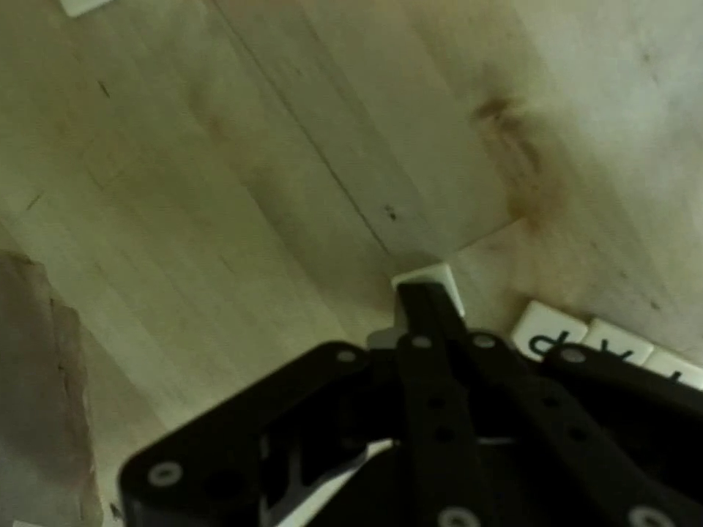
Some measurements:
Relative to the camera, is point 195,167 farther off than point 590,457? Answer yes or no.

Yes

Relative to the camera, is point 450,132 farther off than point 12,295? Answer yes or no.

No

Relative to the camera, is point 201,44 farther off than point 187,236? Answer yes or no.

No

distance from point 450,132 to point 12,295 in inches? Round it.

approx 7 inches

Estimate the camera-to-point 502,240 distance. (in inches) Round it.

That's 7 inches.

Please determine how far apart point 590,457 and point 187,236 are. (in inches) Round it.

About 6 inches apart.

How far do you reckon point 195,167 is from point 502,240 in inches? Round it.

About 4 inches.

